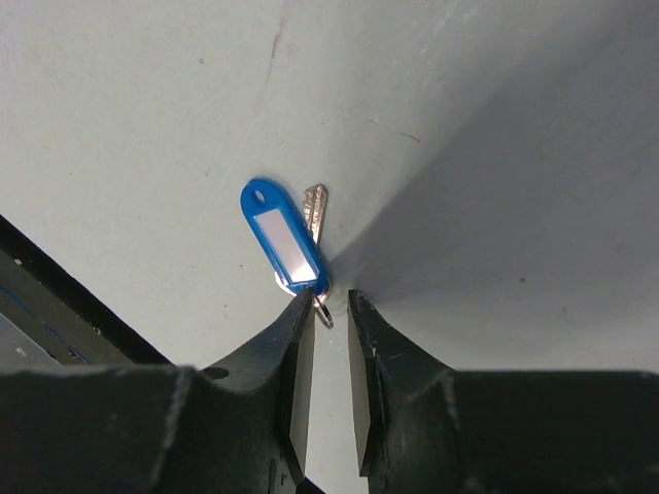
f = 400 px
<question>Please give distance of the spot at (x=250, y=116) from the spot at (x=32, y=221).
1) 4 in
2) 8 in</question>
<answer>2) 8 in</answer>
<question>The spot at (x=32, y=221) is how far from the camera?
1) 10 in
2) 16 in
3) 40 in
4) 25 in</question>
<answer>1) 10 in</answer>
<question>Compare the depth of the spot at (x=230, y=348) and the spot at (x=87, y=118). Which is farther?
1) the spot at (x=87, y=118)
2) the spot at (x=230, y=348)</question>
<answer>2) the spot at (x=230, y=348)</answer>
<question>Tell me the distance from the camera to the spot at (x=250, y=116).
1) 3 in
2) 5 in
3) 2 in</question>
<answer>2) 5 in</answer>
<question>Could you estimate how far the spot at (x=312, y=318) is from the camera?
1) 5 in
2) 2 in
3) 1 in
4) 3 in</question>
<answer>1) 5 in</answer>
